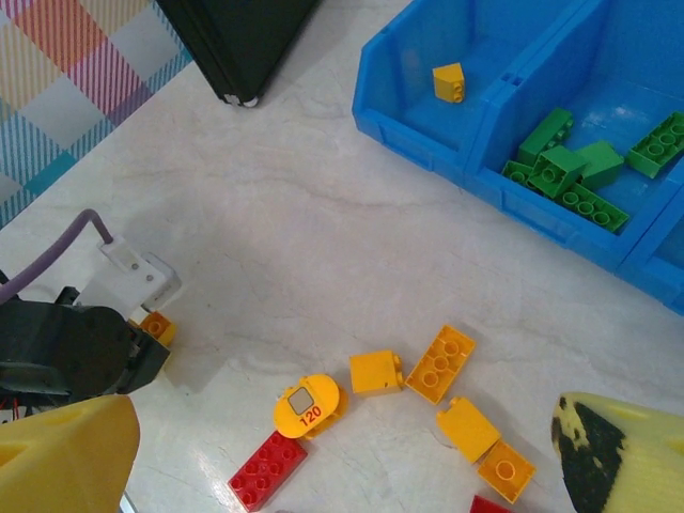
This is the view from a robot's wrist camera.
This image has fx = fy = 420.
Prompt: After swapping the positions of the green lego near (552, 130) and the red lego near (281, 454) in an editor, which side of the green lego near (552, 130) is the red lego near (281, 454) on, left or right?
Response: Right

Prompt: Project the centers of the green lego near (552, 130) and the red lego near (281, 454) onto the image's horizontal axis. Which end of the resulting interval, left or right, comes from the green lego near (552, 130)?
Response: Right

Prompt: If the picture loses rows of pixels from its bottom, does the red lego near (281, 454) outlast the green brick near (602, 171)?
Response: No

